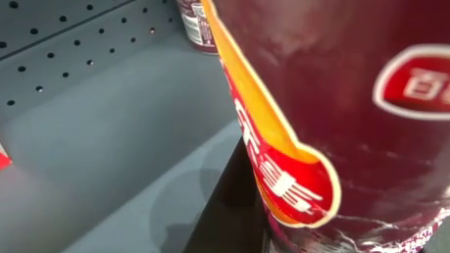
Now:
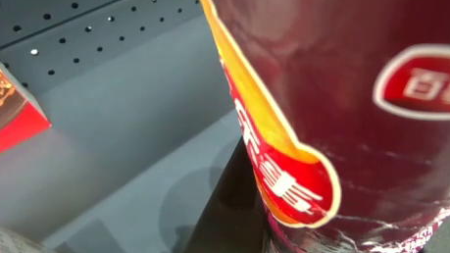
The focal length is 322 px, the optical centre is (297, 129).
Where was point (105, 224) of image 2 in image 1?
out of view
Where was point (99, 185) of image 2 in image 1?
[65, 230]
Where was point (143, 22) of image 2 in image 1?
[113, 43]
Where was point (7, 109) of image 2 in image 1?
out of view
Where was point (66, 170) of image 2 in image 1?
[27, 214]
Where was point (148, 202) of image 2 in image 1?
[120, 247]
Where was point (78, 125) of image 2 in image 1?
[43, 160]
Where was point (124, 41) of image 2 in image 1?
[93, 64]
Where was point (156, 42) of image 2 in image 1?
[128, 64]
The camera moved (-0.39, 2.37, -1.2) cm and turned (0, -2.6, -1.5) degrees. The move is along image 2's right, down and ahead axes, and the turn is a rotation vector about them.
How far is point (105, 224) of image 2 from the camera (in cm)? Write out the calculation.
In image 1: out of view, so can't triangulate
Estimated depth: about 22.2 cm
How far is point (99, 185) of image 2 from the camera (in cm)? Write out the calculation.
In image 1: (65, 230)
Lens distortion: small
Corrected for the turn = (65, 230) rotated by (0, 2.6, 1.5) degrees = (84, 221)
Shift in y = 221 - 185 = 36 px
Pixels from centre = 221 - 129 = 92 px
Depth = (focal length * move down - pixels from centre * move ahead) / shift = (322 * 2.37 - 92 * (-1.2)) / 36 = (763.14 - (-110.4)) / 36 = 873.54 / 36 = 24.3 cm
